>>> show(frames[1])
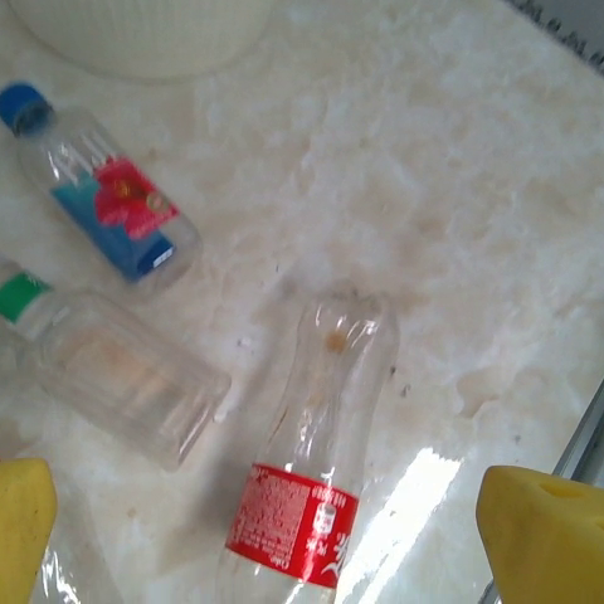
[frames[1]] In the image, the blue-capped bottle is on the left.
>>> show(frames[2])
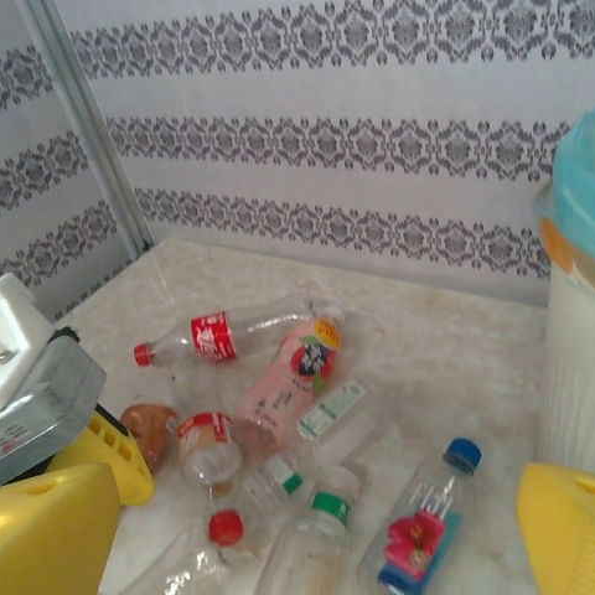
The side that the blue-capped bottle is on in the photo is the right.
